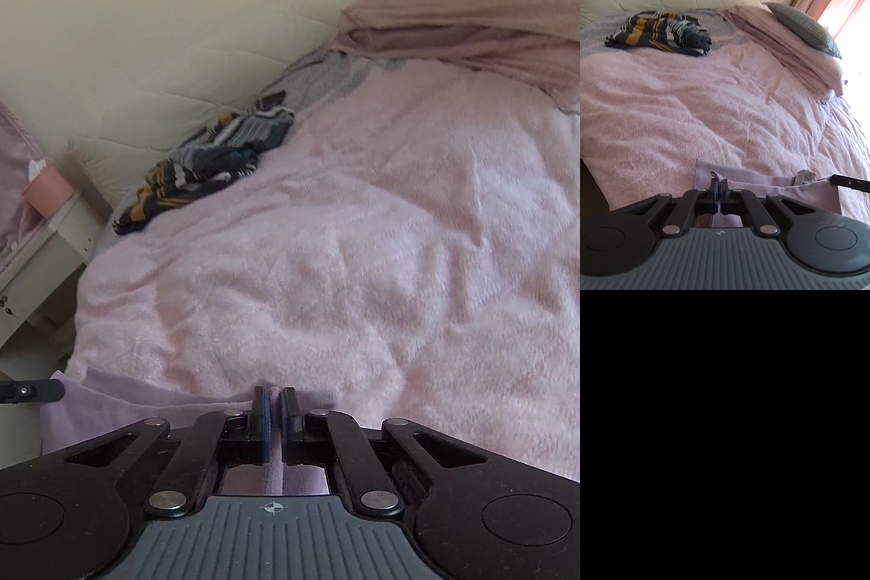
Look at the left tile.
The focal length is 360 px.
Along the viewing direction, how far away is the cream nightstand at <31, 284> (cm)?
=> ~81.5 cm
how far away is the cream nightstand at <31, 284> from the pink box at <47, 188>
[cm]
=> ~28.2 cm
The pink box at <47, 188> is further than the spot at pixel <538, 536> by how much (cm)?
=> ~80.1 cm
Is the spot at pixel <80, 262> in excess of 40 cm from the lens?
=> Yes
